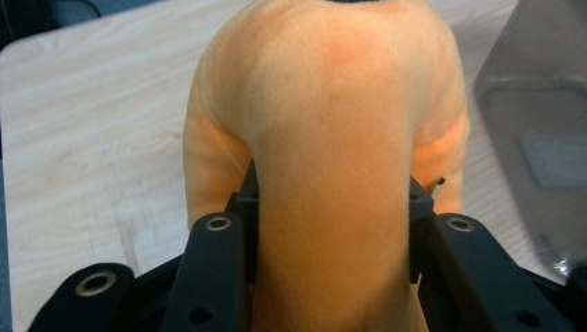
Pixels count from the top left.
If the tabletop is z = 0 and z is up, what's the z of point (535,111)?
Around 0 millimeters
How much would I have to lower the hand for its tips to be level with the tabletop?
Around 121 millimeters
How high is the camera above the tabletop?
Around 224 millimeters
